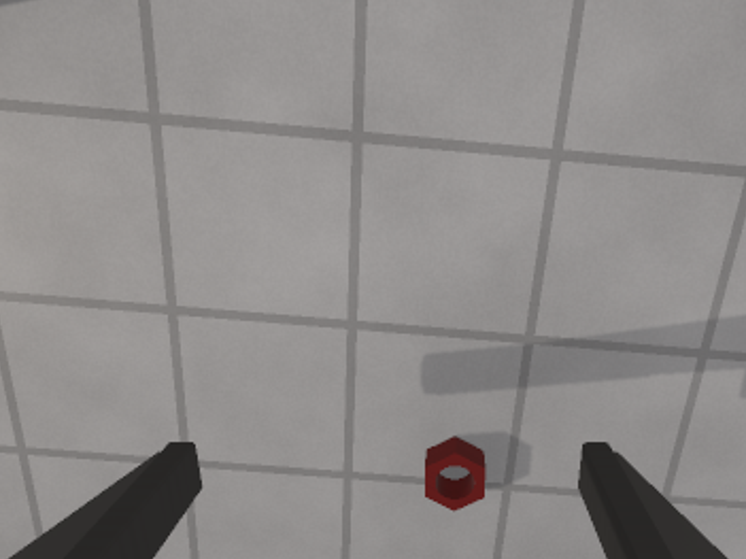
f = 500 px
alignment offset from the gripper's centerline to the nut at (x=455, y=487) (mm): 15 to the right, 27 down
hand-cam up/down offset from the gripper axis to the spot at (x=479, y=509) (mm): 38 down
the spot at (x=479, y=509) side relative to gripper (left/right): right
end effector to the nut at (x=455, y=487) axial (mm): 27
